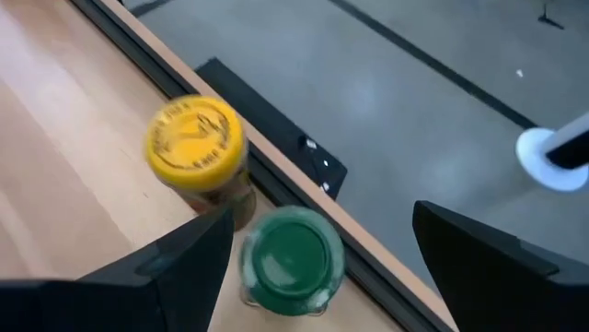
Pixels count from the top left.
Question: Determine the physical width of the yellow cap. Answer in a sentence.
Answer: To fit around the yellow cap, the fingers should spread 1.9 in.

